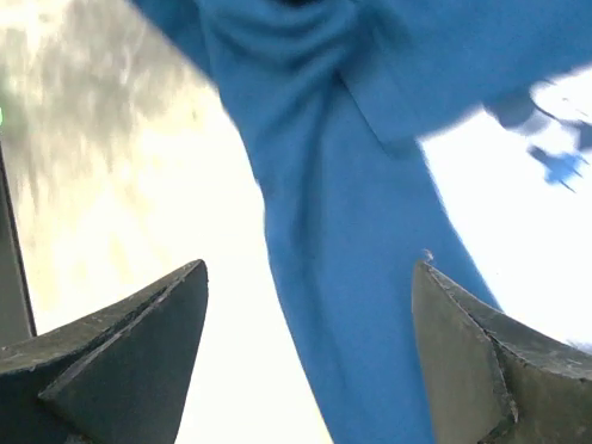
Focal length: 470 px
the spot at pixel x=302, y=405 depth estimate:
27.2 centimeters
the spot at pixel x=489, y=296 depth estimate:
23.1 centimeters
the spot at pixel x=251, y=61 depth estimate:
26.4 centimeters
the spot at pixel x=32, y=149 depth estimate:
34.1 centimeters
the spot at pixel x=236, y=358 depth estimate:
28.7 centimeters
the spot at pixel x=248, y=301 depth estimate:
28.3 centimeters
